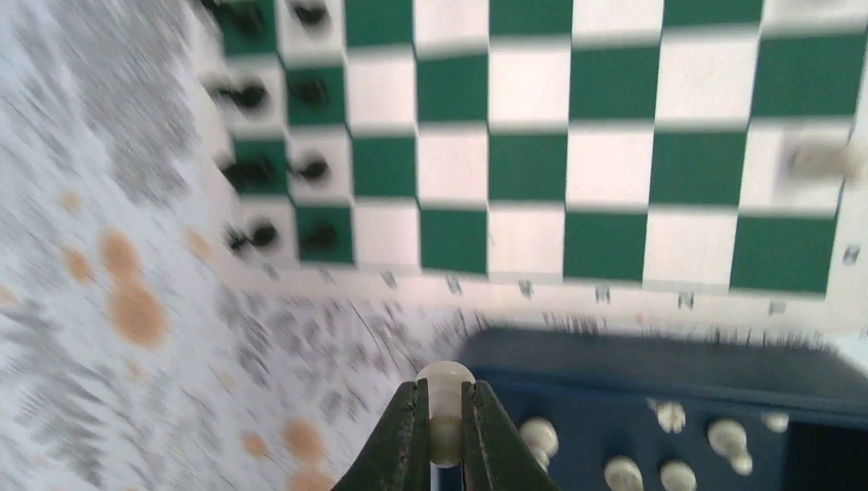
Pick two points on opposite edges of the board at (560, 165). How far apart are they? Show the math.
True size ≈ 29.6 cm
Edges: (203, 165), (785, 165)
Apparent size = 785 − 203 = 582 px
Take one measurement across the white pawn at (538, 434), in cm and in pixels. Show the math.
True size ≈ 2.1 cm
Edges: (530, 420), (552, 456)
Apparent size = √((552 − 530)² + (456 − 420)²) = 42 px
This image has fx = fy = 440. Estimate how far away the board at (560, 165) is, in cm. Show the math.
Depth = focal length × true size / apparent size = 440 × 29.6 / 582 = 22.4 cm
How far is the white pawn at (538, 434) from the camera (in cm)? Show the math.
Depth = focal length × true size / apparent size = 440 × 2.1 / 42 = 22.0 cm
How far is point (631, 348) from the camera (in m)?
0.203
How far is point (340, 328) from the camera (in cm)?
26.0
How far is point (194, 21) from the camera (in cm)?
24.4
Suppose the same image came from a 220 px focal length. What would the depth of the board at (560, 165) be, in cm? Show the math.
Depth = focal length × true size / apparent size = 220 × 29.6 / 582 = 11.2 cm
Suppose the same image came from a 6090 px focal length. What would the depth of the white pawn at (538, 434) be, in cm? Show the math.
Depth = focal length × true size / apparent size = 6090 × 2.1 / 42 = 304.5 cm
